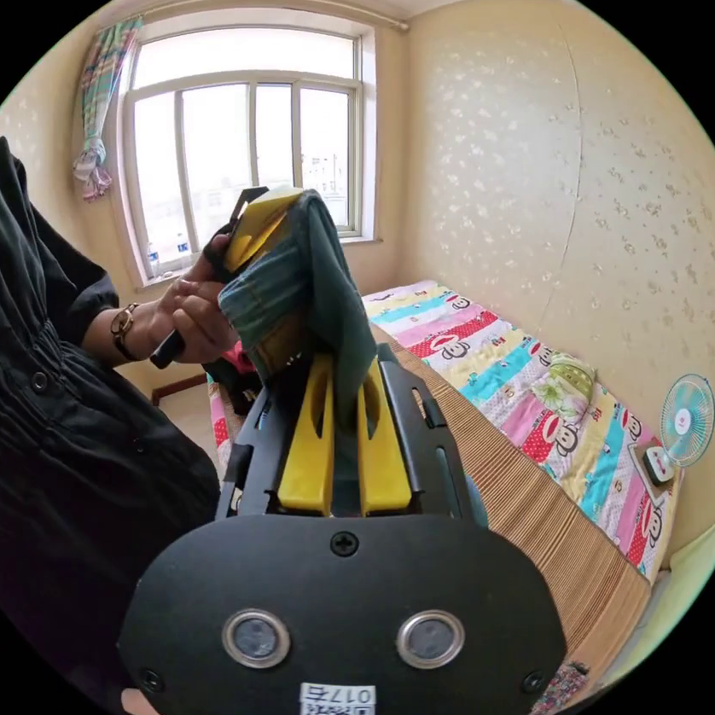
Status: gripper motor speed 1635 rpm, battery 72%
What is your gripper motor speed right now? My gripper motor speed is 1635 rpm.
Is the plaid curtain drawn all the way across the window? No, the curtain is gathered and tied at the left side of the window.
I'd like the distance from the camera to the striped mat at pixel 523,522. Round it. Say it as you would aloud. fifty-four centimetres
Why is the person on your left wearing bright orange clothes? The person's clothes are not orange; they are black.
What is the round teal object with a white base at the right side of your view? an electric fan
